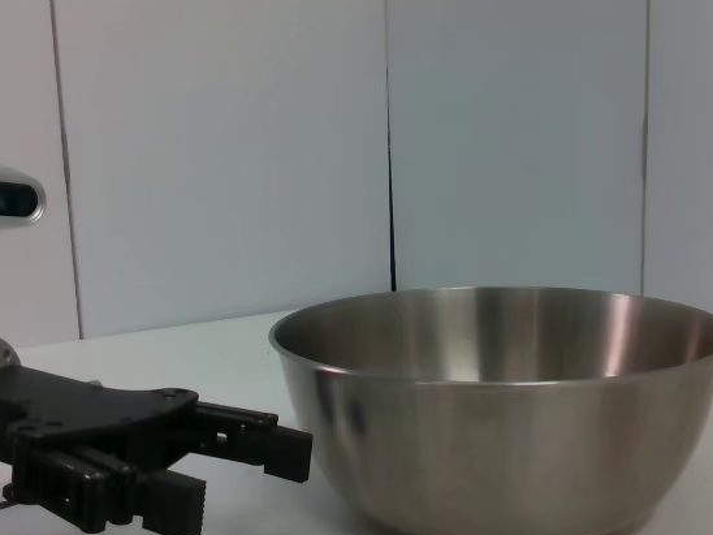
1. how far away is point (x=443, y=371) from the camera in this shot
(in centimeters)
51.1 cm.
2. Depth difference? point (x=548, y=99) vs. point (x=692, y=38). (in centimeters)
13.8 cm.
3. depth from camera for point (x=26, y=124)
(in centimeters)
81.0 cm.
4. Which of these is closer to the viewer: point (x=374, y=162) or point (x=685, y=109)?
Point (x=685, y=109).
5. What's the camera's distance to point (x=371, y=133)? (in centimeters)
100.2 cm.
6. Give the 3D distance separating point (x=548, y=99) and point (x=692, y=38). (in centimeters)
16.3 cm.
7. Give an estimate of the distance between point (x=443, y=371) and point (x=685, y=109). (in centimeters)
33.3 cm.
